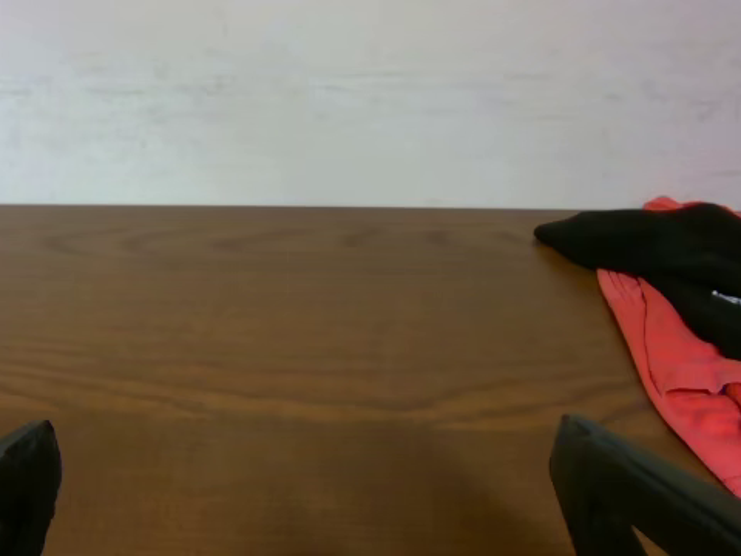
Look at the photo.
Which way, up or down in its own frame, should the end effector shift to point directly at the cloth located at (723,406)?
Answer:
down
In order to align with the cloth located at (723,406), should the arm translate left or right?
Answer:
right
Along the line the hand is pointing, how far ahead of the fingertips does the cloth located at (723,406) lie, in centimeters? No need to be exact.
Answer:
18
